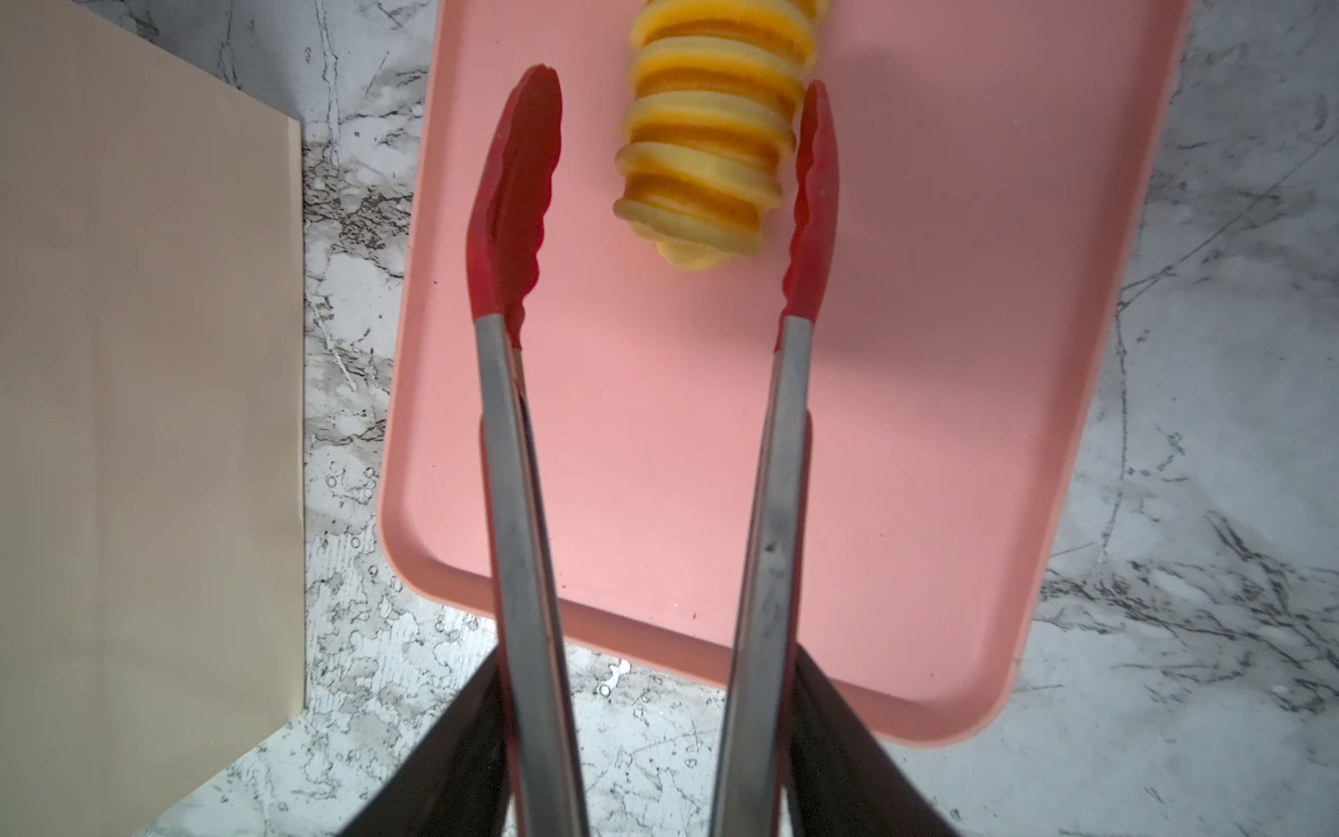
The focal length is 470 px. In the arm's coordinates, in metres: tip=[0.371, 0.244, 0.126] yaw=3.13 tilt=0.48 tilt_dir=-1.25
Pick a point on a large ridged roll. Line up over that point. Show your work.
Large ridged roll: pixel (722, 62)
Going straight down, the gripper lands at: (687, 523)
Error right in the image ≈ 0.015 m
Error up in the image ≈ 0.142 m
Image right, in the arm's axes = (cos(yaw), sin(yaw)) = (cos(3.13), sin(3.13)) = (-1.000, 0.012)
Image up, in the arm's axes = (-sin(yaw), cos(yaw)) = (-0.012, -1.000)
Move = error right × image right + error up × image up = 0.015 × (-1.000, 0.012) + 0.142 × (-0.012, -1.000) = (-0.017, -0.142) m
Target = tip + move = (0.371, 0.244) + (-0.017, -0.142) = (0.354, 0.102) m
Distance to move = √((-0.017)² + (-0.142)²) = 0.143 m
Lined up to begin with (within 0.02 m)? 0.143 ≥ 0.02, so no
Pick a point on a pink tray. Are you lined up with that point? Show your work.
Pink tray: pixel (997, 106)
Going straight down, the gripper lands at: (687, 523)
Error right in the image ≈ 0.115 m
Error up in the image ≈ 0.151 m
Image right, in the arm's axes = (cos(yaw), sin(yaw)) = (cos(3.13), sin(3.13)) = (-1.000, 0.012)
Image up, in the arm's axes = (-sin(yaw), cos(yaw)) = (-0.012, -1.000)
Move = error right × image right + error up × image up = 0.115 × (-1.000, 0.012) + 0.151 × (-0.012, -1.000) = (-0.117, -0.150) m
Target = tip + move = (0.371, 0.244) + (-0.117, -0.150) = (0.254, 0.094) m
Distance to move = √((-0.117)² + (-0.150)²) = 0.190 m
Lined up (within 0.02 m)? 0.190 ≥ 0.02, so no
